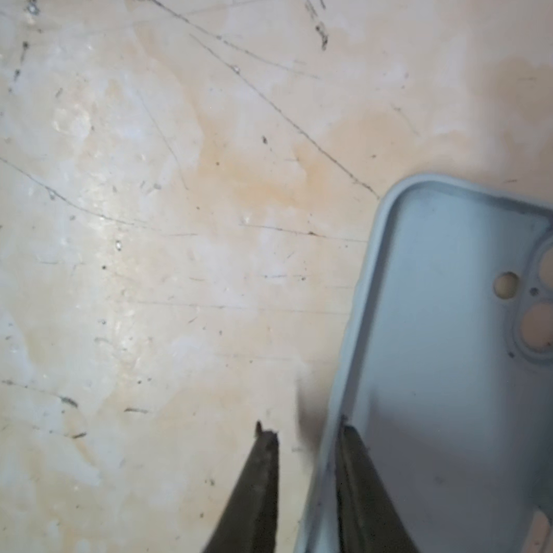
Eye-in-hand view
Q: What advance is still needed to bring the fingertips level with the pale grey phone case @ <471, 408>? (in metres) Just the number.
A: 0.017
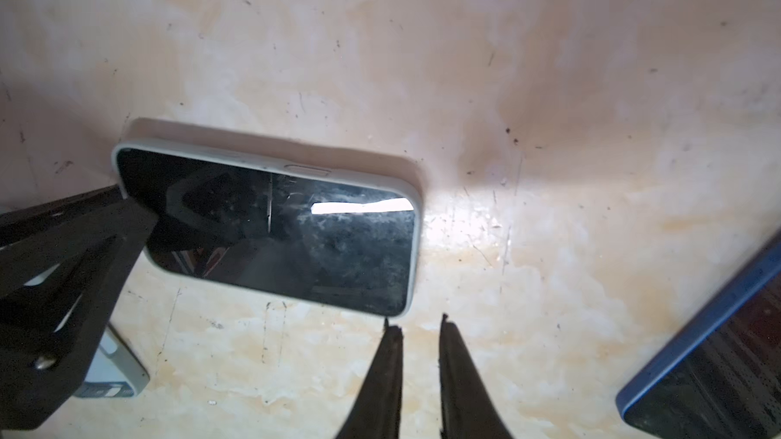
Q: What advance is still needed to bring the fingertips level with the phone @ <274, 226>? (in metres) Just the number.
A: 0.058
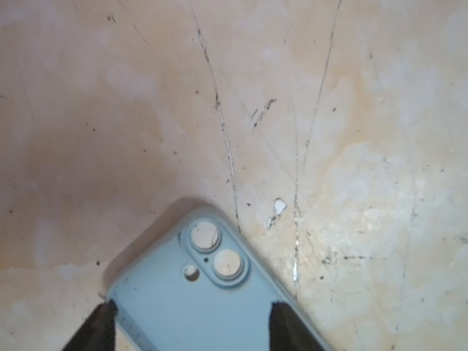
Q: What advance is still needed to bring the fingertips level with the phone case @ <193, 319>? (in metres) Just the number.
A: 0.043
